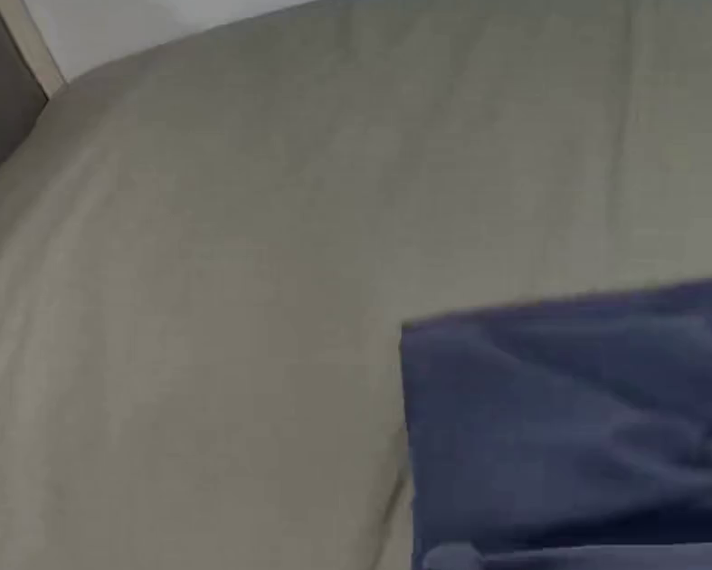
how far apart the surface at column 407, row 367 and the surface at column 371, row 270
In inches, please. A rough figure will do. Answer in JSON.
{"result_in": 2}
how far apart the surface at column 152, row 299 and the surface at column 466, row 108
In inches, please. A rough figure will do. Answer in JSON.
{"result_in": 8}
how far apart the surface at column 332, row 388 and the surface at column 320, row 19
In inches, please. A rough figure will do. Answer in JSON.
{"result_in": 16}
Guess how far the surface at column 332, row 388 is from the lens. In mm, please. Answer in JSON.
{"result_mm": 182}
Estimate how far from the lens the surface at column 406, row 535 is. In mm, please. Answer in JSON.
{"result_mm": 140}
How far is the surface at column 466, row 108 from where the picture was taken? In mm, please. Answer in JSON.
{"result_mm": 286}
